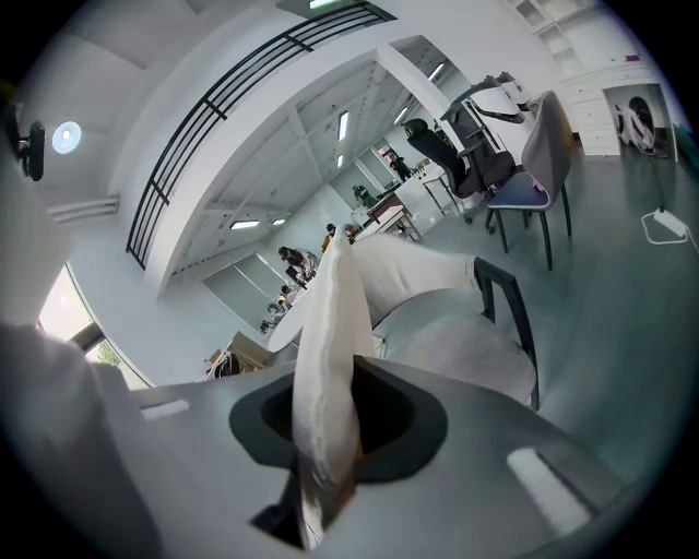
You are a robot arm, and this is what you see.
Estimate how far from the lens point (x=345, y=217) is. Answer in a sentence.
Seen from the camera, point (x=345, y=217) lies at a depth of 5.62 m.
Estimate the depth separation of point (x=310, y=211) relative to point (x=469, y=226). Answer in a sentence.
The depth gap between point (x=469, y=226) and the farther point (x=310, y=211) is 4.17 m.
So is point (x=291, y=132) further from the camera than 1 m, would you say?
yep
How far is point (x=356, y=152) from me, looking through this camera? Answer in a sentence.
The z-distance from the camera to point (x=356, y=152) is 4.94 m.
